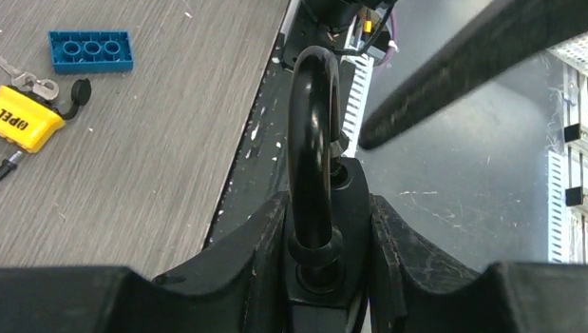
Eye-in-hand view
Q: Please report the distance between the lens and the surface at (402, 126). Answer in cm. Format: JSON
A: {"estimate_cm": 8.5}
Q: Tell me: the surface at (368, 273) or the surface at (387, 146), which is nearer the camera? Format: JSON
A: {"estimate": "surface at (368, 273)"}
Q: What's the depth of the surface at (254, 54) in this frame? Answer in cm. Format: JSON
A: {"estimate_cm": 46.3}
Q: please estimate depth for the surface at (92, 36)
Answer in cm. Format: JSON
A: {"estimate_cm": 38.5}
Q: what is distance of the surface at (536, 166) to the camera
Answer in cm. Format: JSON
A: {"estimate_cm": 60.0}
Q: At what distance from the camera does the surface at (266, 49) appear? Answer in cm. Format: JSON
A: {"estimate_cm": 47.0}
